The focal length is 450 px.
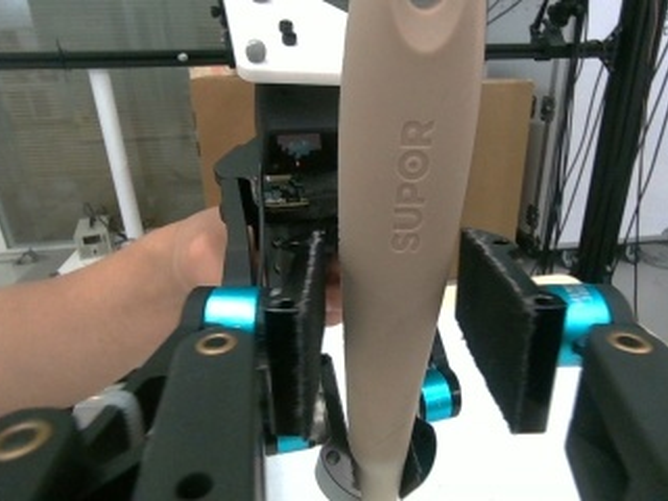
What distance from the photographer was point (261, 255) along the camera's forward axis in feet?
0.548

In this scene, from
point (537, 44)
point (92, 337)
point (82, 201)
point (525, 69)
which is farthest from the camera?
point (82, 201)

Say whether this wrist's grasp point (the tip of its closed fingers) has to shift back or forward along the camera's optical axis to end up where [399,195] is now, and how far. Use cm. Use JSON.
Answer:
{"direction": "back", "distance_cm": 2.8}

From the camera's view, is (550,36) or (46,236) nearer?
(550,36)

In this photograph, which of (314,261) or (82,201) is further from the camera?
(82,201)

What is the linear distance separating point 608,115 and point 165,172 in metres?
2.135

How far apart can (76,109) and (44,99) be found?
15.4cm

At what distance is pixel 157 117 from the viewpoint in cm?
243.5

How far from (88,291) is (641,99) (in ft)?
4.676

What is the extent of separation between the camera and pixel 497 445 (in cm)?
41.8

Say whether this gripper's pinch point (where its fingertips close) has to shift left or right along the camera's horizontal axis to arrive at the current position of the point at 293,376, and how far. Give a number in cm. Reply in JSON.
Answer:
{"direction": "left", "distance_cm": 1.9}

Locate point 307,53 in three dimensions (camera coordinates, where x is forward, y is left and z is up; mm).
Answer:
(158, 9, 69)

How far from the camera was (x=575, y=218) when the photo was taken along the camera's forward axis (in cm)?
187.8

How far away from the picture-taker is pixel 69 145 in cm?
245.6

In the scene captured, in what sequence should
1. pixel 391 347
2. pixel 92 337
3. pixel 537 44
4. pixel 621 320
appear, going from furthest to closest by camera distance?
1. pixel 537 44
2. pixel 92 337
3. pixel 391 347
4. pixel 621 320

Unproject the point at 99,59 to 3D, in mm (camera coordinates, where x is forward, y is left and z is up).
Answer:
(1108, 570, 464)

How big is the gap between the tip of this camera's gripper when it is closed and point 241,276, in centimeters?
6.3

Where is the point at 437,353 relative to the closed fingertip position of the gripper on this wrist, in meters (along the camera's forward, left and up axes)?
(0.044, -0.024, -0.027)

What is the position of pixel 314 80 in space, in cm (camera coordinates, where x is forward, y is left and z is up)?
(15.7, 0.7, 5.9)

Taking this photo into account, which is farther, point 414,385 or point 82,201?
point 82,201

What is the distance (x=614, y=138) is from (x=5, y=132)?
2797 mm

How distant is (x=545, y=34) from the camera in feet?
3.950

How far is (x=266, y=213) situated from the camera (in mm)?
175

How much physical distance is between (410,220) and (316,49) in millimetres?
100

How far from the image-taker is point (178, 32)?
2.226 m

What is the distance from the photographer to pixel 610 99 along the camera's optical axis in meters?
1.251

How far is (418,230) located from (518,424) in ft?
0.132
